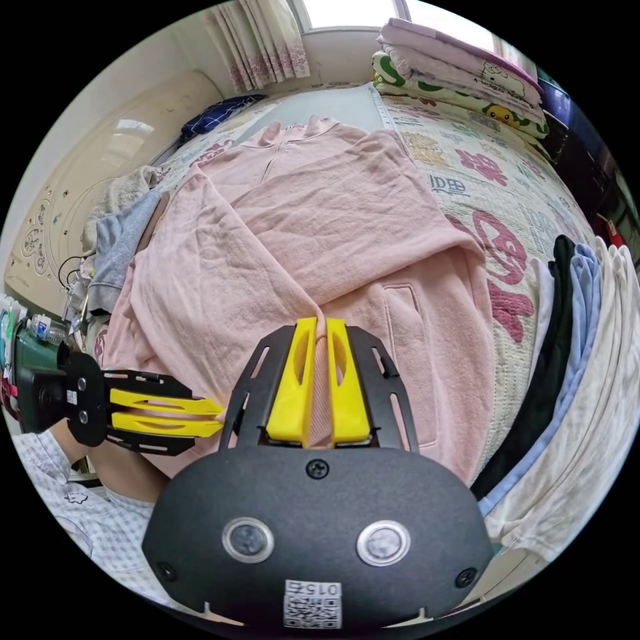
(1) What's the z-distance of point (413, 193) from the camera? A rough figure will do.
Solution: approximately 25cm
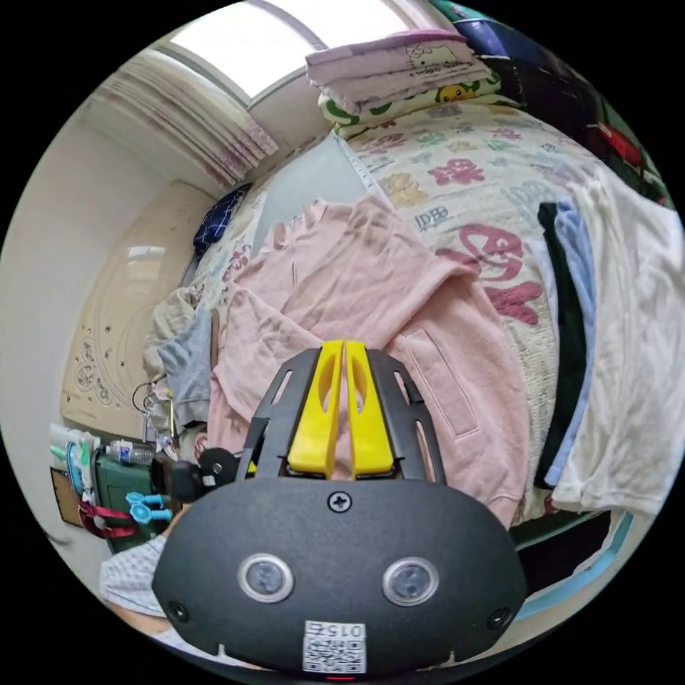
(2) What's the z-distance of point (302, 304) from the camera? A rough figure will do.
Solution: approximately 47cm
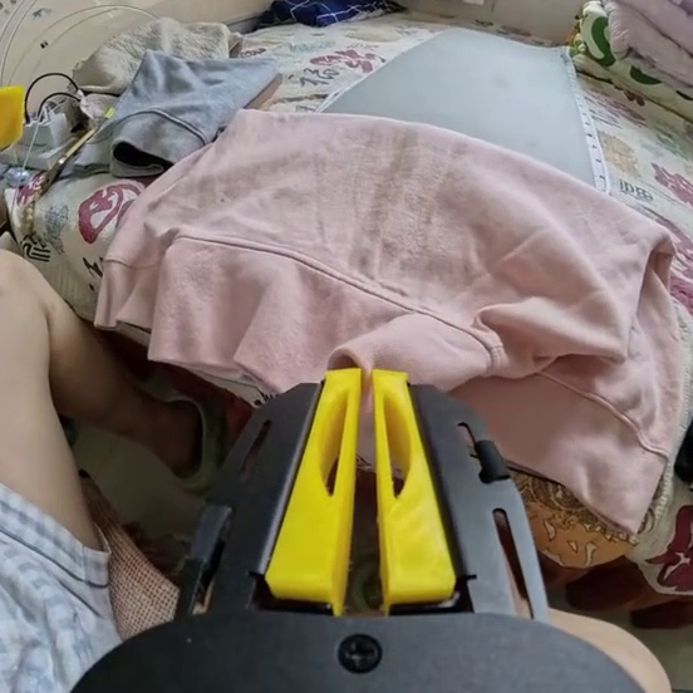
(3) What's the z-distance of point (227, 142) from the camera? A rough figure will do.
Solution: approximately 51cm
